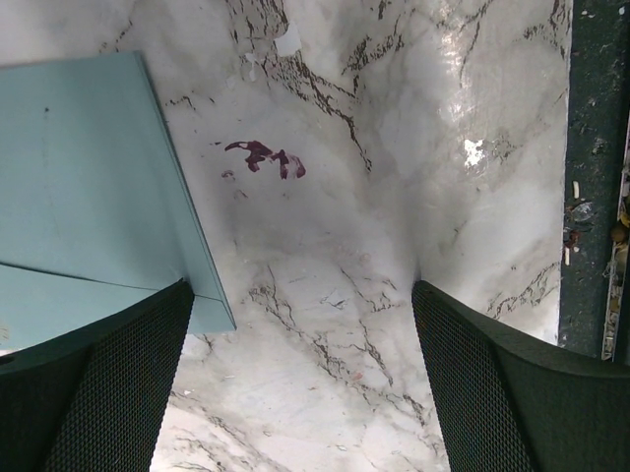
Of pixel [90, 240] and pixel [376, 450], which is a longer way from the camera? pixel [376, 450]
Can you tell how far pixel [502, 170] is from the camera in cm? Digits only. 12.3
How far away from the viewer does pixel [539, 377] sit in cm? Digits only. 6.4
Which object has the greater depth, pixel [600, 206] or pixel [405, 442]? pixel [405, 442]
Depth estimate for pixel [225, 343], please. Give it in cm. Digits only. 16.9
Please determine how far apart pixel [539, 377] and pixel [225, 343] are. Give it in cm. Digits only. 13.3
